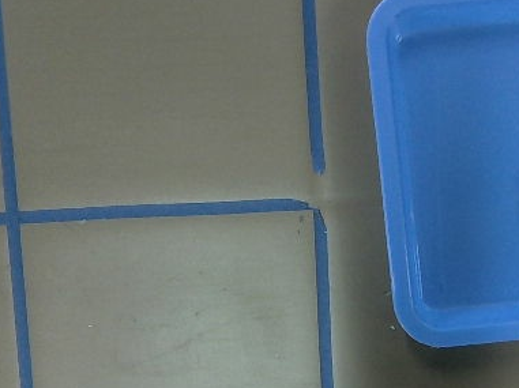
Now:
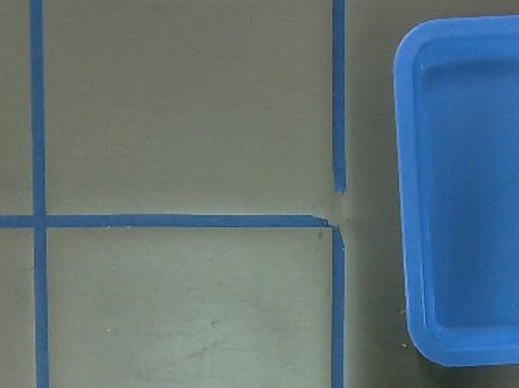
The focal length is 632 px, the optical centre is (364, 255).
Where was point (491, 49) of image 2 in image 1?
[468, 16]
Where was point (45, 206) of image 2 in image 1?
[17, 202]
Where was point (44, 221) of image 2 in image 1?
[17, 217]
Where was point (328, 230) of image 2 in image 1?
[309, 213]
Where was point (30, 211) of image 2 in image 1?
[2, 208]
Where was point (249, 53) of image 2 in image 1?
[218, 33]
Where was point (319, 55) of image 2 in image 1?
[290, 31]
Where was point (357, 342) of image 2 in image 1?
[345, 326]
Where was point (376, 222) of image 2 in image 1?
[358, 202]
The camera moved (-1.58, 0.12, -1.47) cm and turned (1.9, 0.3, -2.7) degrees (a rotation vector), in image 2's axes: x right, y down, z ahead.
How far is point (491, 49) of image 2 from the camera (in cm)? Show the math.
Match in image 1: (468, 16)
Lens distortion: small
With the camera's turn undone = (468, 16) rotated by (-1.9, -0.3, 2.7) degrees = (474, 45)
Parallax in x = 474 - 491 = -17 px
Pixels from centre = 474 - 364 = 110 px
Depth = (focal length * move right - pixels from centre * move ahead) / parallax = (632 * (-1.58) - 110 * (-1.47)) / (-17) = (-998.56 - (-161.7)) / (-17) = -836.86 / (-17) = 49.2 cm
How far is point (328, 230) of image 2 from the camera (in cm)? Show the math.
Match in image 1: (309, 213)
Lens distortion: small
With the camera's turn undone = (309, 213) rotated by (-1.9, -0.3, 2.7) degrees = (307, 231)
Parallax in x = 307 - 328 = -21 px
Pixels from centre = 307 - 364 = -57 px
Depth = (focal length * move right - pixels from centre * move ahead) / parallax = (632 * (-1.58) - (-57) * (-1.47)) / (-21) = (-998.56 - 83.79) / (-21) = -1082.35 / (-21) = 51.5 cm
